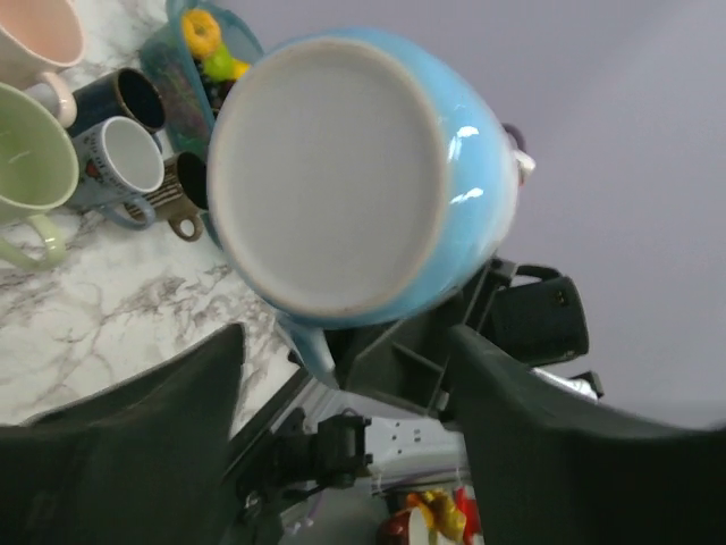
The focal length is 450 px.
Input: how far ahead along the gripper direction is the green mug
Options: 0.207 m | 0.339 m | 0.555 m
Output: 0.207 m
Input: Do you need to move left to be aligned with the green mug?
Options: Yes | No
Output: Yes
